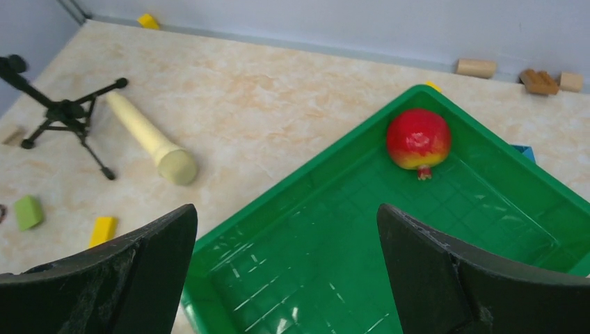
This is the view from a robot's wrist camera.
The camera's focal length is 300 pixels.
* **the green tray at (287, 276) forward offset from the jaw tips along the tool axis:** 5.1 cm
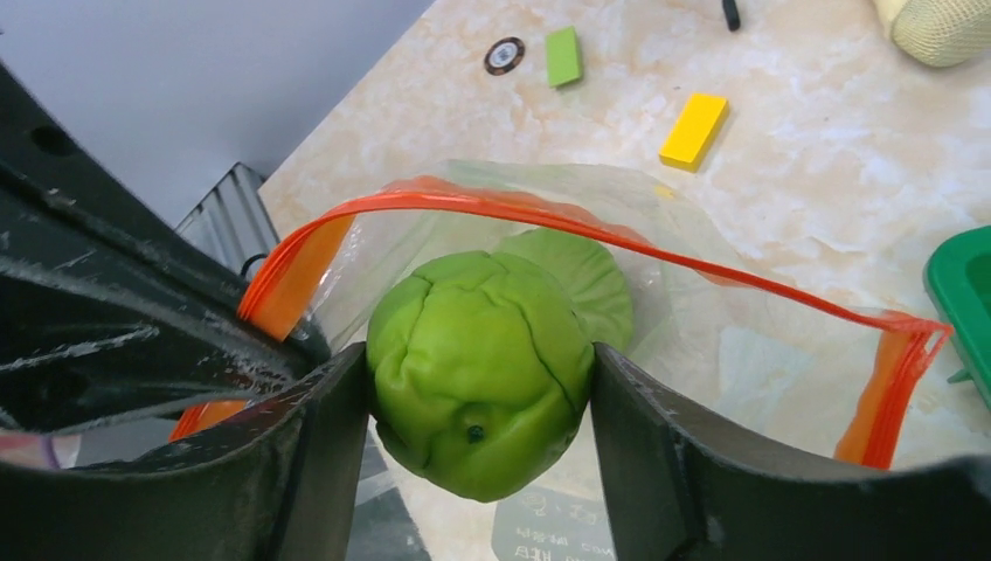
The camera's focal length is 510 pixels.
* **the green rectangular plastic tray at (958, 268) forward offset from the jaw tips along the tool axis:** 5.2 cm
